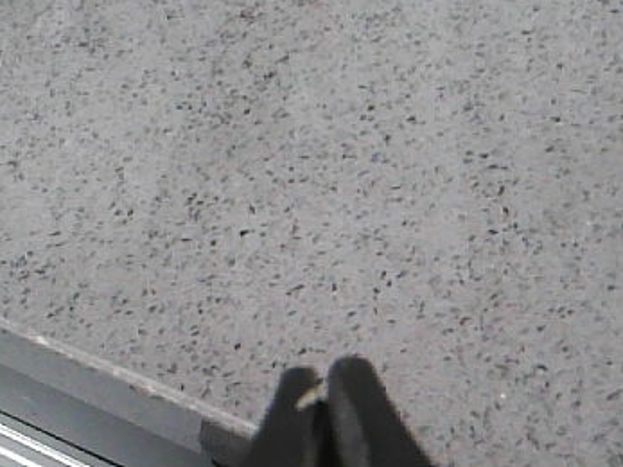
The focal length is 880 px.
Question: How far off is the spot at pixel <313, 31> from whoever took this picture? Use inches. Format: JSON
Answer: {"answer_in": 12.7}

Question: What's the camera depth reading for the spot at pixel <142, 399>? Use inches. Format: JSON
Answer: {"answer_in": 10.1}

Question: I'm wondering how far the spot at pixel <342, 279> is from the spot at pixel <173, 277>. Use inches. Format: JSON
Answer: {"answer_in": 2.0}

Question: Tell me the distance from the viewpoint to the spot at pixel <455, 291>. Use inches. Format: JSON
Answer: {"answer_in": 9.7}

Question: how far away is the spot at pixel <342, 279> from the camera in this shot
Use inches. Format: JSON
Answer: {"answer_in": 10.1}

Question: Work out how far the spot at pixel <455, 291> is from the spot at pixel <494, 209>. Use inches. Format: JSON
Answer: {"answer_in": 1.2}

